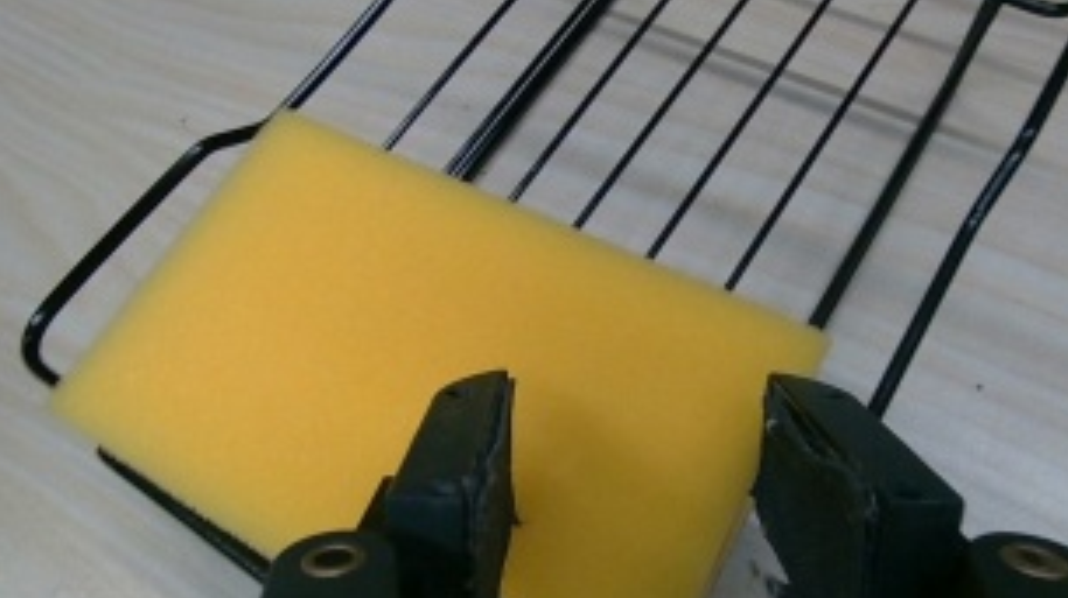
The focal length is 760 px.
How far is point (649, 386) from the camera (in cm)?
13.0
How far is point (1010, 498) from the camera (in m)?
0.165
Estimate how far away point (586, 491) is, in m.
0.118
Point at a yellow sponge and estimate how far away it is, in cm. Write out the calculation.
Position in the image: (355, 285)
Edge pixels: (154, 274), (718, 555)
Span in pixels = √((718 − 154)² + (555 − 274)²) = 630 px
Physical span ≈ 11.0 cm
Distance from the camera = focal length × physical span / span in pixels = 760 × 11.0 / 630 = 13.3 cm
